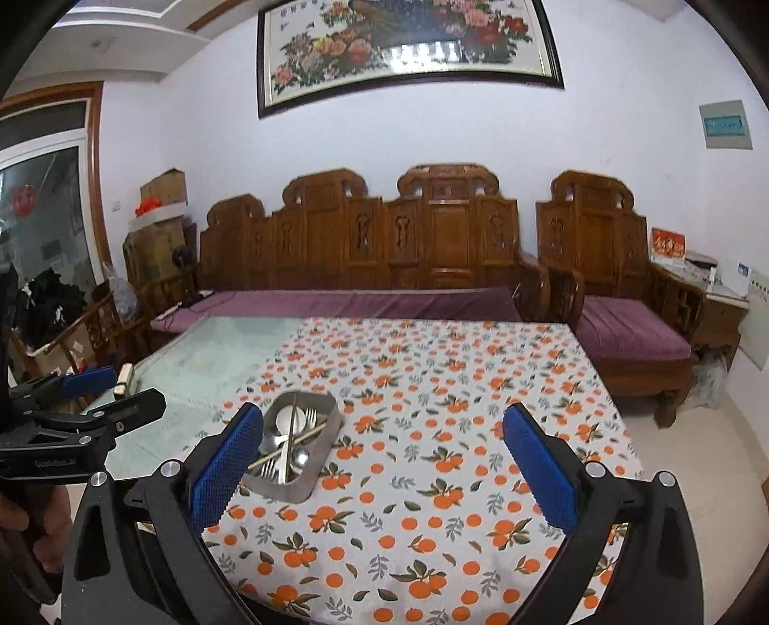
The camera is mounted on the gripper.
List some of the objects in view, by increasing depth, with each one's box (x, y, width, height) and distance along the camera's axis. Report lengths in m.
1. orange print tablecloth: [199, 319, 443, 306]; 0.352 m
2. gray plastic tray: [243, 391, 99, 113]; 0.364 m
3. silver fork: [260, 457, 18, 24]; 0.416 m
4. silver spoon: [291, 445, 19, 29]; 0.448 m
5. purple seat cushion: [151, 287, 370, 46]; 1.244 m
6. wooden sofa: [198, 163, 352, 157]; 1.414 m
7. cardboard box: [124, 217, 62, 71]; 1.573 m
8. cardboard box: [140, 169, 47, 37]; 1.645 m

